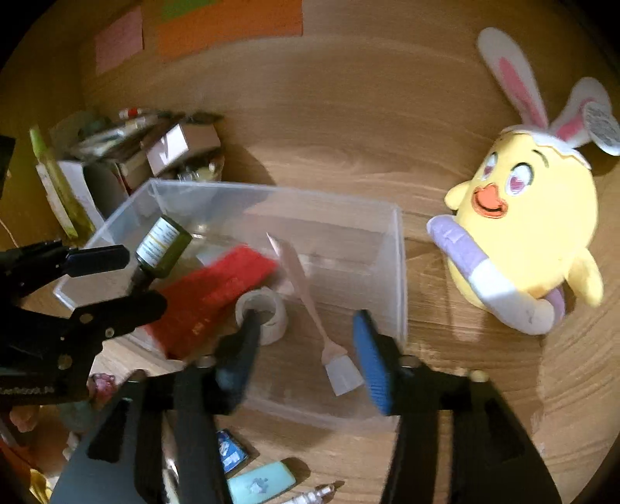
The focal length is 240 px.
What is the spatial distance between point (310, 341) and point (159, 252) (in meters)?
0.16

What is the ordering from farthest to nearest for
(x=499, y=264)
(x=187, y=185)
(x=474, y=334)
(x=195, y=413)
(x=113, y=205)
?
(x=113, y=205) > (x=187, y=185) > (x=474, y=334) > (x=499, y=264) > (x=195, y=413)

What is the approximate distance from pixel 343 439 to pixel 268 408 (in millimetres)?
58

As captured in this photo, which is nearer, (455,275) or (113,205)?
(455,275)

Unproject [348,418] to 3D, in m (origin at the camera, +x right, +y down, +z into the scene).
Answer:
(0.031, 0.114, 0.140)

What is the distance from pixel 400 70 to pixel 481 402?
0.878 ft

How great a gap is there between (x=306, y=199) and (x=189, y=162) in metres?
0.18

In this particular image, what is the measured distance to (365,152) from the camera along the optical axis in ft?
0.83

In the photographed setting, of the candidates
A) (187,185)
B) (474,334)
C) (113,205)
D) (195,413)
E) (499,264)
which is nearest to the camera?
(195,413)

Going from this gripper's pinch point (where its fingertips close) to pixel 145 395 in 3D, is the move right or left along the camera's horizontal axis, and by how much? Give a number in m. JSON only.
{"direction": "left", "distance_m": 0.053}

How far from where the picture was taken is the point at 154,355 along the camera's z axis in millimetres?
167

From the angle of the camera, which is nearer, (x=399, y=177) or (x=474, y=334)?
(x=474, y=334)

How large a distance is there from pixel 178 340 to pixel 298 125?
25.2 cm

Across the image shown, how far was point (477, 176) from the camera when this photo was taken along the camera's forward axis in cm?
17.5

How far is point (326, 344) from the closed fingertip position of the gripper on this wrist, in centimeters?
5.9

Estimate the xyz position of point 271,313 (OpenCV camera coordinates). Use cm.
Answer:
(-2.6, 4.3, 18.0)

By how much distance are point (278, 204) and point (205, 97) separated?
19.9 centimetres

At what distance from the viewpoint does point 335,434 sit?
132mm

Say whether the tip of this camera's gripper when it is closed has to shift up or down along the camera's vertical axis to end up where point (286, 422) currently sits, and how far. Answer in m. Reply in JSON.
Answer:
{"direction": "down", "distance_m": 0.080}

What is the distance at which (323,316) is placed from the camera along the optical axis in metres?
0.20

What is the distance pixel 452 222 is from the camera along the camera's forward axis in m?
0.17

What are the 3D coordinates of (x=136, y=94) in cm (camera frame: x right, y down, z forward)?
(-26.9, -25.9, 24.1)

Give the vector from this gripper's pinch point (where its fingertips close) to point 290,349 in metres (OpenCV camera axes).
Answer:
(-0.013, 0.036, 0.049)

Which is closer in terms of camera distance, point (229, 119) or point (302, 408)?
point (302, 408)

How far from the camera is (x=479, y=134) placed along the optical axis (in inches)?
7.36

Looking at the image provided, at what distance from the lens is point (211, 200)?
217 millimetres

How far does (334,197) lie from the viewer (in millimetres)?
188
